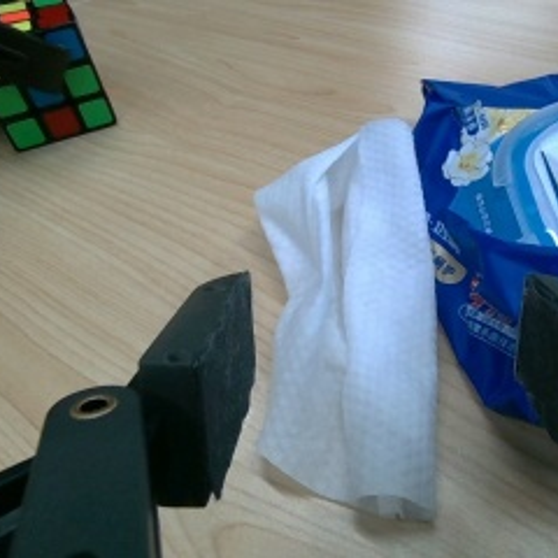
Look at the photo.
**Question:** Which way would a fan aimed from the cube @ column 56, row 122 at the wipe push the air, left or right as seen by the camera?
**Answer:** right

**Question:** From the camera's view, does putting your hand on the left side of the cube @ column 56, row 122 and pushing move the cube @ column 56, row 122 toward the wipe?
**Answer:** yes

**Question:** Considering only the wipe and the cube @ column 56, row 122, is the cube @ column 56, row 122 in the foreground or the background?
**Answer:** the background

**Question:** With focus locked on the cube @ column 56, row 122, does the wipe sit in front of the focus or behind the focus?
**Answer:** in front of the focus

